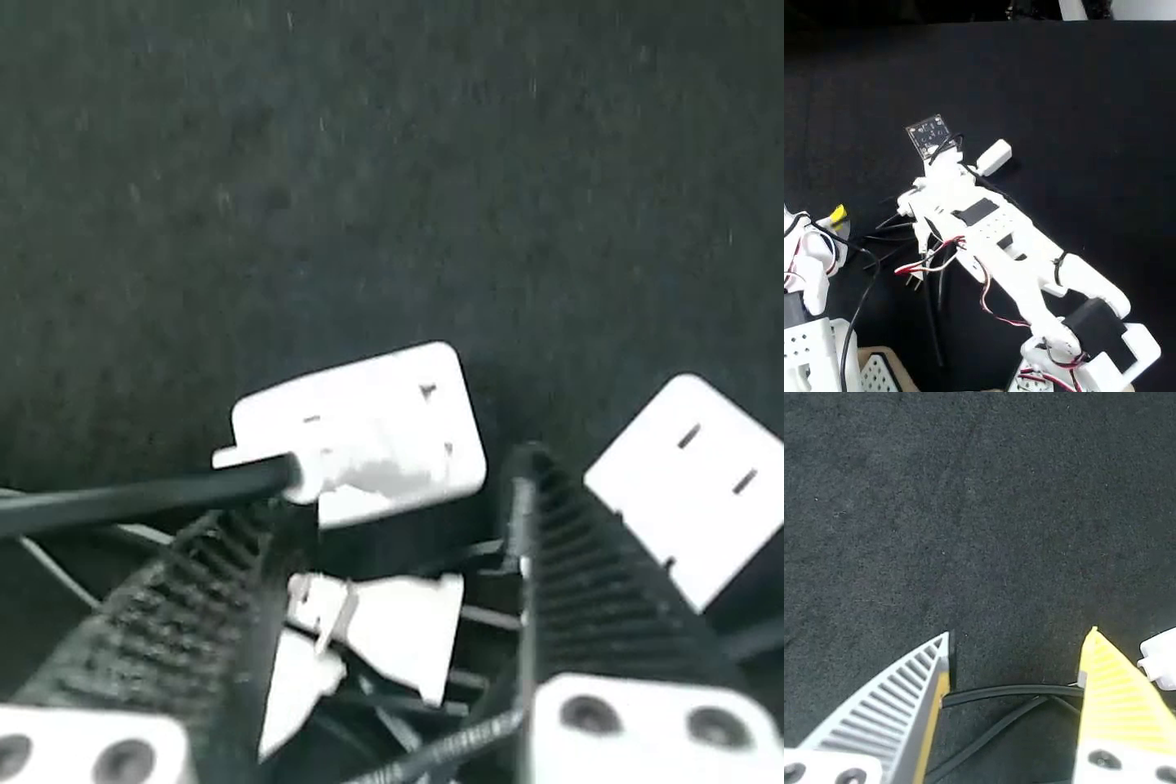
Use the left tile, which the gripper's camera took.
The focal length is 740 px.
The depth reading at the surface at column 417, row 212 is 6.9 in.
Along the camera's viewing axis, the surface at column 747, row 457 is 5.4 in out.
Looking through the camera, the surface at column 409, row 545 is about 6.4 in away.
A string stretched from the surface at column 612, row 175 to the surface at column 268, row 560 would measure 4.7 in.
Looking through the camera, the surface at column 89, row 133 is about 7.5 in away.
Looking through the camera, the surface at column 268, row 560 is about 4.2 in away.
